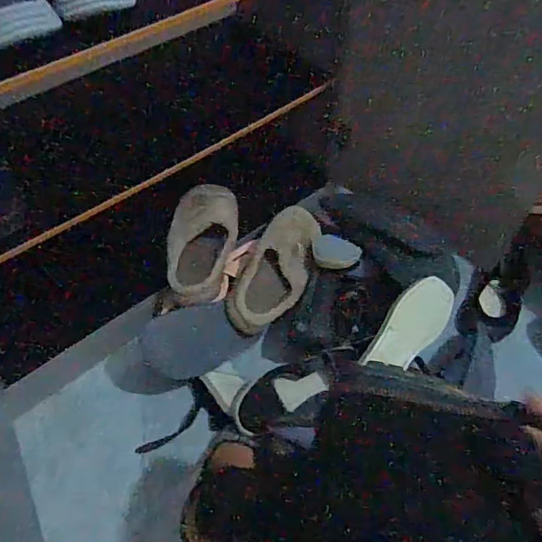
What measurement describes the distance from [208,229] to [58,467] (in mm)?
458

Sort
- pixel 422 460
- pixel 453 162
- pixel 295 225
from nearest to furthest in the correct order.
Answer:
pixel 422 460, pixel 453 162, pixel 295 225

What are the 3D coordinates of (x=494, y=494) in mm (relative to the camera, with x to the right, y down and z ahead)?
(166, 166, 361)

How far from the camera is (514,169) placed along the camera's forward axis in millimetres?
787

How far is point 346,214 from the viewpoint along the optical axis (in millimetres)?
906

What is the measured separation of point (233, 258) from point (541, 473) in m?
0.619

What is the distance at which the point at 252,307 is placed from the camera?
84.5 cm

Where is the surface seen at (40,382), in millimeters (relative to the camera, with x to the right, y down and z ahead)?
(-394, 191, 836)

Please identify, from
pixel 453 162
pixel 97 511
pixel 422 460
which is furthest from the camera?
pixel 453 162

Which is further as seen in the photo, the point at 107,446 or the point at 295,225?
the point at 295,225

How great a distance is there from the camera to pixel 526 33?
0.708 m

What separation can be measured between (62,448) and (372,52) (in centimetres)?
84.2

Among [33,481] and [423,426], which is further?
[33,481]

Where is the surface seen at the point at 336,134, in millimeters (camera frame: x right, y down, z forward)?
(119, -247, 883)

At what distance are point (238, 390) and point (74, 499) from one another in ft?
0.979

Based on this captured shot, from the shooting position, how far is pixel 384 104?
2.764ft

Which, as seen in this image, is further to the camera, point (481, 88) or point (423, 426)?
point (481, 88)

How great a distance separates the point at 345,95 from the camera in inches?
33.80

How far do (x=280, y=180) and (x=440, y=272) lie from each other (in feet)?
1.110

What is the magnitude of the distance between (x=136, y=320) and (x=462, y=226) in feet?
1.970

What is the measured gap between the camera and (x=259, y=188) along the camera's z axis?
0.902 metres

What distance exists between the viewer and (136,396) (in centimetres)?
85.5

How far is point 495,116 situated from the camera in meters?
0.763
